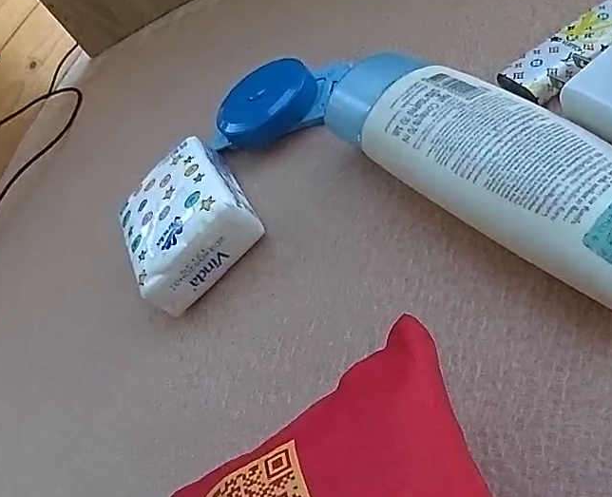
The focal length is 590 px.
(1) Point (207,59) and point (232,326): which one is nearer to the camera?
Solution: point (232,326)
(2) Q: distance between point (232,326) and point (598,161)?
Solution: ~0.146 metres
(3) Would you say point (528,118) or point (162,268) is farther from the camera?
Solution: point (162,268)
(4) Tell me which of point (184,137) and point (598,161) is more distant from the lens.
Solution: point (184,137)
